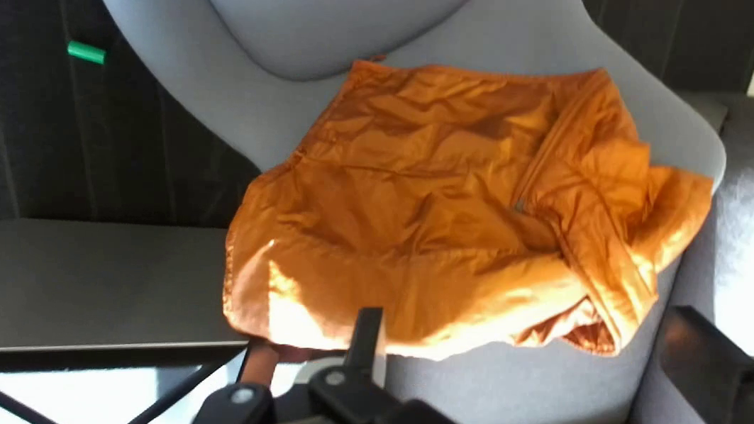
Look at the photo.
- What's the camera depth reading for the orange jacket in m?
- 0.667 metres
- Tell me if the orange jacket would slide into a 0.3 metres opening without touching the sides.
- no
